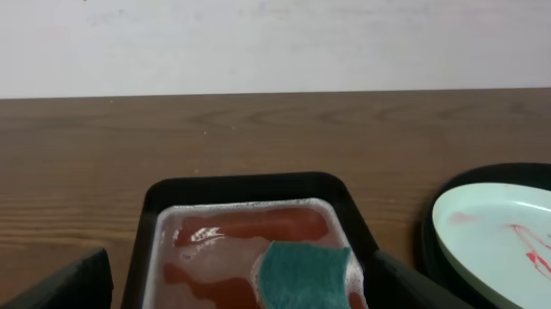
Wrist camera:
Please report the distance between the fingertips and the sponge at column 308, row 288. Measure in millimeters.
165 mm.
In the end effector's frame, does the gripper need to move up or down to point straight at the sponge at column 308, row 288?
Down.
